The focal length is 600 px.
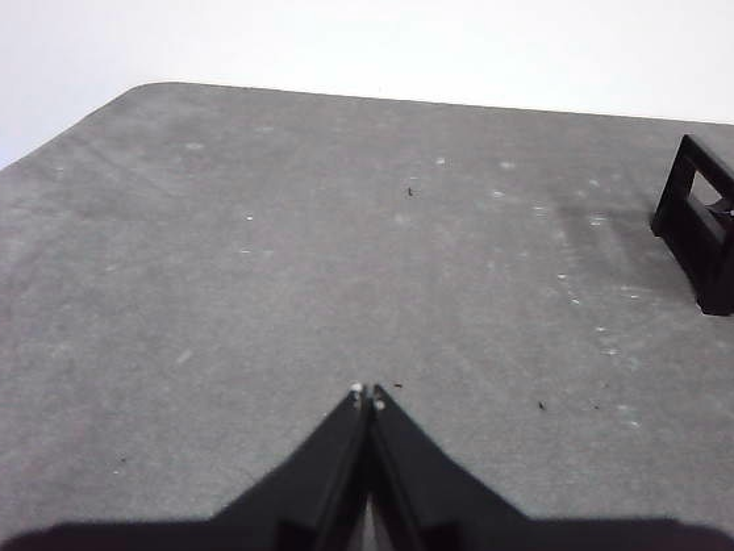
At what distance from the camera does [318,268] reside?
398mm

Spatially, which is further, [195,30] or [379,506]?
[195,30]

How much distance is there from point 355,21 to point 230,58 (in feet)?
0.51

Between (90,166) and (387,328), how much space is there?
32.6 centimetres

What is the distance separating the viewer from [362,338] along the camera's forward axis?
0.34 metres

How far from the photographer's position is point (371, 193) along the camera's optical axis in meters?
0.50

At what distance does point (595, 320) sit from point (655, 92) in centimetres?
48.1

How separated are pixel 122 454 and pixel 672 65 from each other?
72.2 centimetres

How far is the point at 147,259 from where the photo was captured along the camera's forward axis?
1.299 feet

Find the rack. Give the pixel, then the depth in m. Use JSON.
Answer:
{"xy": [720, 232], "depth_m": 0.395}

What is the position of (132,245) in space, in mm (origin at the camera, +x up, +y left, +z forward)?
(21, 161, 411)

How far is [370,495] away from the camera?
0.388 feet

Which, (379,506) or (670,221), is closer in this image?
(379,506)

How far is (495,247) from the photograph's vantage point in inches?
17.20

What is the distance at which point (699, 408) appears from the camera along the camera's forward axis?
306 millimetres

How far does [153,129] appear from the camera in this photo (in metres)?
0.60

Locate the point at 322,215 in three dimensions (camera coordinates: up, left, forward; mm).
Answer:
(47, 34, 464)

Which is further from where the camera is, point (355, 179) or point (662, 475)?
point (355, 179)
